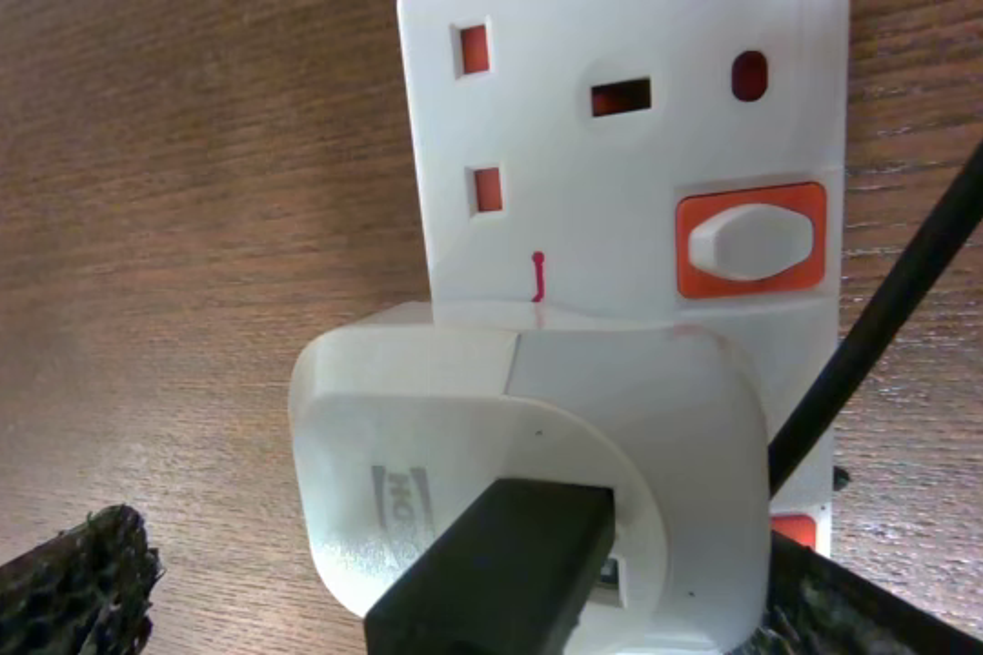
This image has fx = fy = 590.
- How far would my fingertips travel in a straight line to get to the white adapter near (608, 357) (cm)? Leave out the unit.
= 4.3
